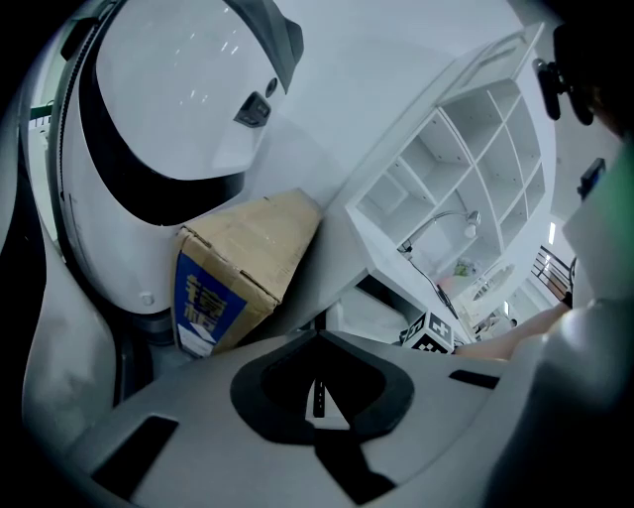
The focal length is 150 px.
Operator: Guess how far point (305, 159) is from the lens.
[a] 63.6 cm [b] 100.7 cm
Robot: a
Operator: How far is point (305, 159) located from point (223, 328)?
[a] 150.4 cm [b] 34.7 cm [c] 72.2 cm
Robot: c
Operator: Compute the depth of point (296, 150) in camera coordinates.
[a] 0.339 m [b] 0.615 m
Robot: b
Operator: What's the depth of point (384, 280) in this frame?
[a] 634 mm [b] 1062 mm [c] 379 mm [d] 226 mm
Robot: d
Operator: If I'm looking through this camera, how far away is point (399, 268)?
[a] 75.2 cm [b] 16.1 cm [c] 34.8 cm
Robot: c
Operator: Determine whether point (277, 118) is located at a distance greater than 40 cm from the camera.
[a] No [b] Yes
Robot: b
